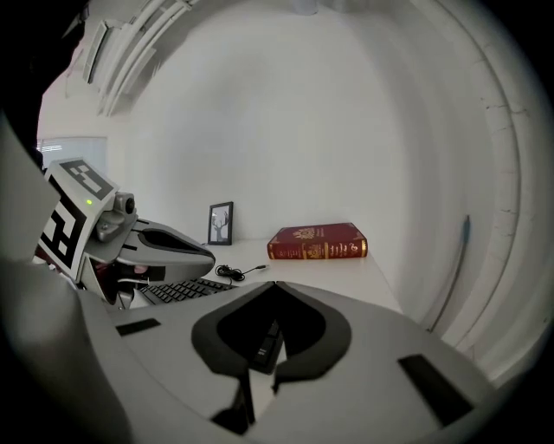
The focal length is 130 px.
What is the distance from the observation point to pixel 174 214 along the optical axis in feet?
2.588

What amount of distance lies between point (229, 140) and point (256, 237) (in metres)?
0.461

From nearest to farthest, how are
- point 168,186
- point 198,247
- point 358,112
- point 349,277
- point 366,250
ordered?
1. point 198,247
2. point 349,277
3. point 366,250
4. point 358,112
5. point 168,186

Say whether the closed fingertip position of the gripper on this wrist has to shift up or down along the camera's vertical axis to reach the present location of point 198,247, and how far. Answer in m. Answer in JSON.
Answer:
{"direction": "up", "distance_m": 0.022}

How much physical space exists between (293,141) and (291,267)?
1.411 ft

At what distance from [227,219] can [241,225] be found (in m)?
0.069

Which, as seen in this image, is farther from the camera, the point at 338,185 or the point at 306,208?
the point at 306,208

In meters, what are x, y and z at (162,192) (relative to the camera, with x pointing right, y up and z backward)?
(-0.883, 0.215, -0.798)

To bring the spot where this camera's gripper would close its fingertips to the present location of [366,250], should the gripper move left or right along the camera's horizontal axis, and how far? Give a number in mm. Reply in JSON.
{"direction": "right", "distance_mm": 226}

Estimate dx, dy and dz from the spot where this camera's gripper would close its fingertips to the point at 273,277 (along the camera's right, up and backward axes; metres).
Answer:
(-0.002, -0.080, -0.181)

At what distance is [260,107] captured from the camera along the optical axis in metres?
0.443

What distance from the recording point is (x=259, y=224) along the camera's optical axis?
572 mm

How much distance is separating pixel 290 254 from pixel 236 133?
0.547m

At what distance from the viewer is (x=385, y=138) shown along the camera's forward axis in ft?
1.081

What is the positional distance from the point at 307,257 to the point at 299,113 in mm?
502

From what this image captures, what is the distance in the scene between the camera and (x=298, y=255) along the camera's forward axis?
34.6 cm

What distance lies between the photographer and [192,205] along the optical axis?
0.697 meters

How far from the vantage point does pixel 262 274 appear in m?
0.306

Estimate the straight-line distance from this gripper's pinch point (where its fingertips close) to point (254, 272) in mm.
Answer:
233

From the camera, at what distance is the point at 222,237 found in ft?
1.907

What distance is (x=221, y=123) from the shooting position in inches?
20.40

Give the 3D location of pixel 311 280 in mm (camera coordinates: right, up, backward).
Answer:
(70, -126, -255)

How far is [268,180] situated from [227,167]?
22.2 cm

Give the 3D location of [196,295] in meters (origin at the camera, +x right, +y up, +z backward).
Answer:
(-0.160, -0.148, -0.214)

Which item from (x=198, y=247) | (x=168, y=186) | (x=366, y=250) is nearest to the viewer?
(x=198, y=247)

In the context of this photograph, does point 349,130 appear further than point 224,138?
No
